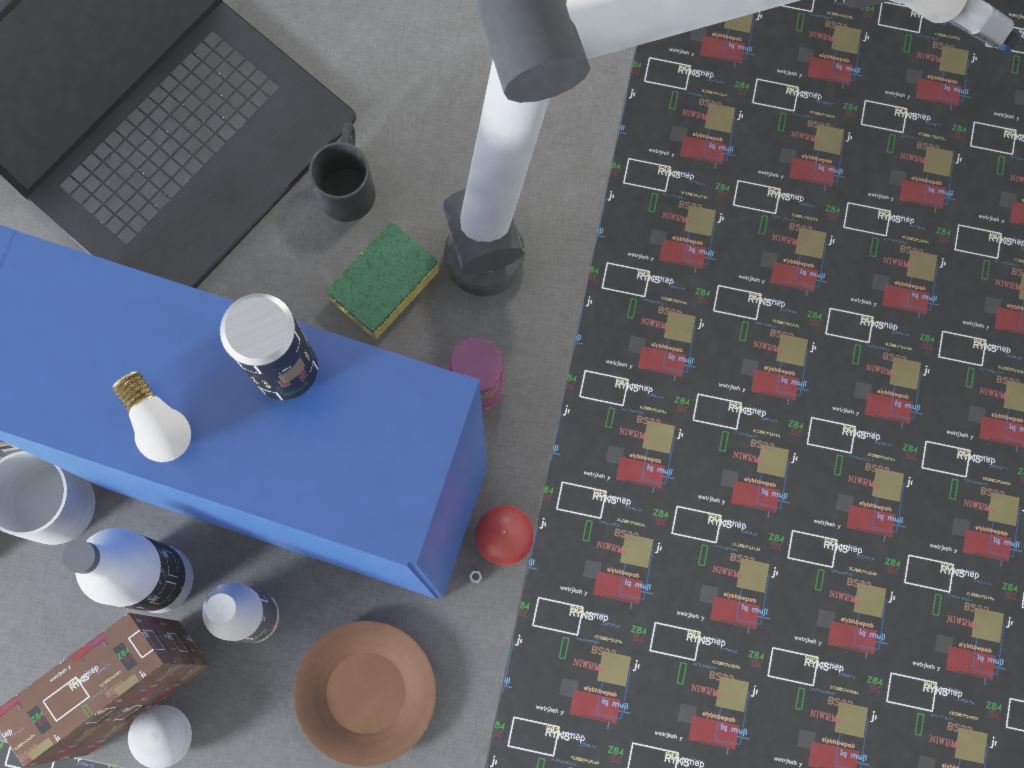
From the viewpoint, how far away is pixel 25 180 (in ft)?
5.28

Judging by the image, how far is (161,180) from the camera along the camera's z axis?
64.20 inches

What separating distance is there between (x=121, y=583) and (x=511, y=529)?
0.41m

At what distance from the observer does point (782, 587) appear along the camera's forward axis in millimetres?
2318

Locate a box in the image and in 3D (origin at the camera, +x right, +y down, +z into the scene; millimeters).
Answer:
(99,689), at (-395, 293, 1316)

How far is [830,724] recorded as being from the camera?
2272 millimetres

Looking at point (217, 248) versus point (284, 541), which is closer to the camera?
point (284, 541)

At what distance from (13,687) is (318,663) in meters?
0.34

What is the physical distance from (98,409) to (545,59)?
0.45 meters

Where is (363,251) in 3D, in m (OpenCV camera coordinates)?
(-0.172, -0.153, 1.587)

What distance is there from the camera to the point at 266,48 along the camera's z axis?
1.67 meters

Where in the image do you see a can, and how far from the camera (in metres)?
(269, 346), 0.974 metres

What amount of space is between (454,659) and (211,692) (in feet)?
0.89

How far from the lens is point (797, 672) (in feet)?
7.51

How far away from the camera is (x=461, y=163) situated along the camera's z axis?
5.416ft

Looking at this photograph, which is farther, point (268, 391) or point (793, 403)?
point (793, 403)

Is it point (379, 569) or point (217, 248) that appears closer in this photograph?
point (379, 569)

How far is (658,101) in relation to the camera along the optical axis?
2.50 meters

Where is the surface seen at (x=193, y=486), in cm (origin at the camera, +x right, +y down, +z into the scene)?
(-25.2, 8.1, 108.7)
